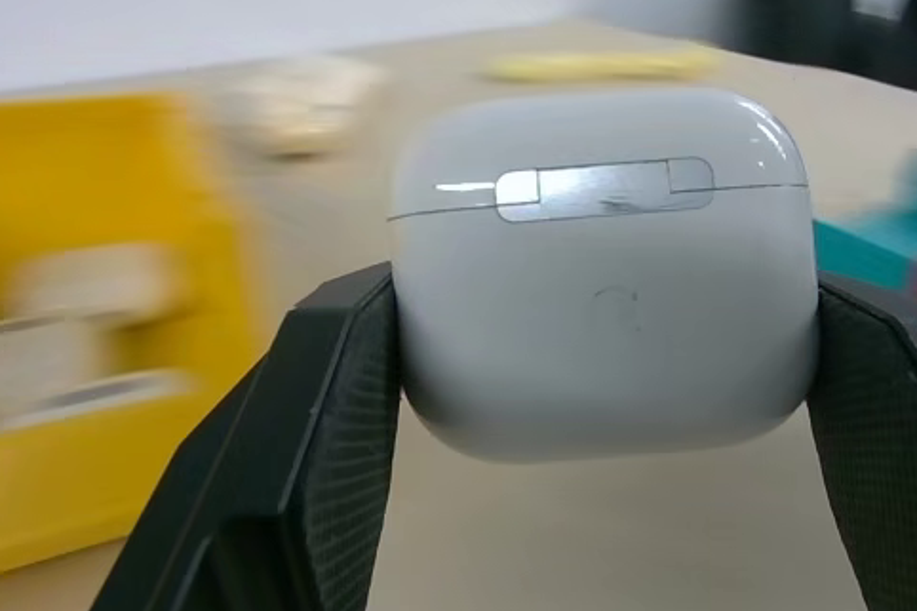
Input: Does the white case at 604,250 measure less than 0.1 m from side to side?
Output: yes
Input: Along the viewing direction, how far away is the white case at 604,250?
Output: 0.088 m
